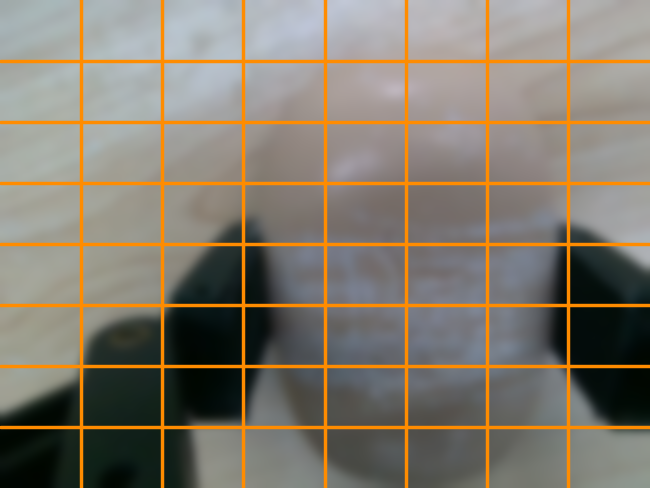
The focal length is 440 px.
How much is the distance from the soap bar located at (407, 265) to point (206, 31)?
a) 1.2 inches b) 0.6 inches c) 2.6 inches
c

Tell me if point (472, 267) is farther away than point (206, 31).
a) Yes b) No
b

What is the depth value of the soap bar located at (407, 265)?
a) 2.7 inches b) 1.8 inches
a

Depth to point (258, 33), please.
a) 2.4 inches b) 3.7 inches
b

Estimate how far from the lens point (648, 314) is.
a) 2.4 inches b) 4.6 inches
a

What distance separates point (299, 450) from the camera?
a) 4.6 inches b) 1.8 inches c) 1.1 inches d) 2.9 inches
a

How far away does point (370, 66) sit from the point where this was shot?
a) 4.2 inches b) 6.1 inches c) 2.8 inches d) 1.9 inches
c

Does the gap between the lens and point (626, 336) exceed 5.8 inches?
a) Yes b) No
b

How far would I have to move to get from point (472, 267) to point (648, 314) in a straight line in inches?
1.0 inches

